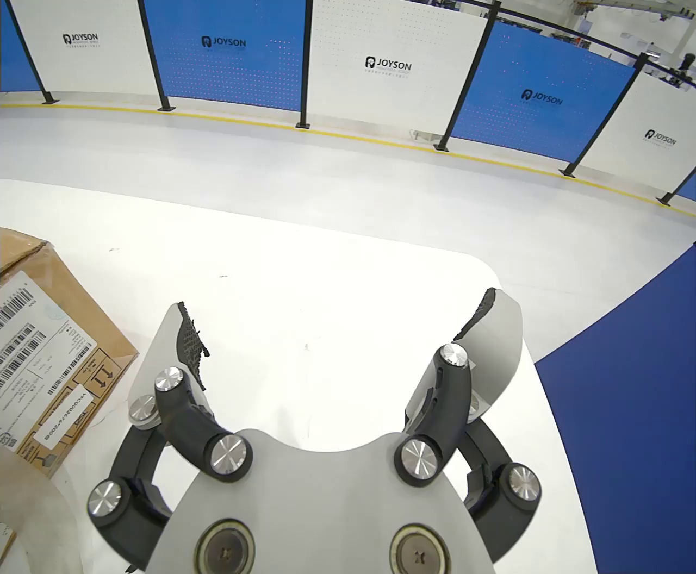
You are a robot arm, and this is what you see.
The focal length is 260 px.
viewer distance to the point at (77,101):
2.51 m
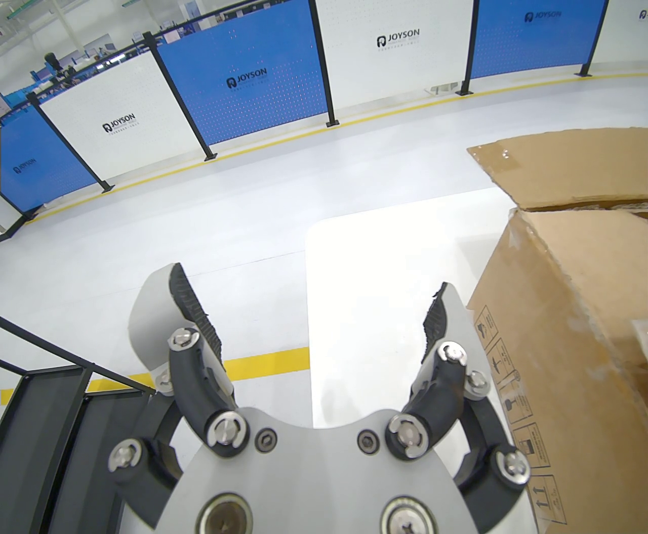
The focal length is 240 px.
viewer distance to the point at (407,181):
1.66 m
